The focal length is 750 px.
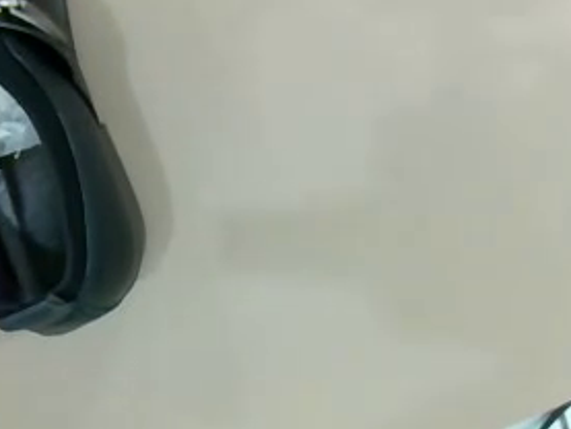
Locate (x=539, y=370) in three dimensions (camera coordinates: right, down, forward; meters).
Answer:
(0.130, 0.077, 0.361)

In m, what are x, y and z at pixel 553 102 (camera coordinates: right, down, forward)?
(0.128, -0.055, 0.341)

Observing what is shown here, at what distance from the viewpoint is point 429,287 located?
0.35 m

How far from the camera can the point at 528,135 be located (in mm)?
343

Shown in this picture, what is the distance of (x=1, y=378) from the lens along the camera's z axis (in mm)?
357

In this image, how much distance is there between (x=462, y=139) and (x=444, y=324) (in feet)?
0.29

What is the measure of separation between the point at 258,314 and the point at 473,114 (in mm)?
139

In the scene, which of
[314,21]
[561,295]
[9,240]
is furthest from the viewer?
[561,295]

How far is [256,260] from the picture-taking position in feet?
1.15

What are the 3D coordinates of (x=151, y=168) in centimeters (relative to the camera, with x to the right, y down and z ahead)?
(-6.2, -2.2, 34.3)

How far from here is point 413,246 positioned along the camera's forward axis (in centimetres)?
35.0

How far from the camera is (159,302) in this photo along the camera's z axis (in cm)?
35.2

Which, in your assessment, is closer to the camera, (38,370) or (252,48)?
(252,48)

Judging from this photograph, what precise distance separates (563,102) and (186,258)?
195 mm

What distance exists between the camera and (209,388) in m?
0.36

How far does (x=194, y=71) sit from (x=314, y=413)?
0.17 metres

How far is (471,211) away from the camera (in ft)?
1.14

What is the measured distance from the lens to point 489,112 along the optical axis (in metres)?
0.34

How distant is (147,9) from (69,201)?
110 millimetres

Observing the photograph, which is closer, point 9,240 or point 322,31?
point 9,240

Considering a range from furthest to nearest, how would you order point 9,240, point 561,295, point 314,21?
1. point 561,295
2. point 314,21
3. point 9,240

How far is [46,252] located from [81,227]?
35mm

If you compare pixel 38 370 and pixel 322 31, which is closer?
pixel 322 31
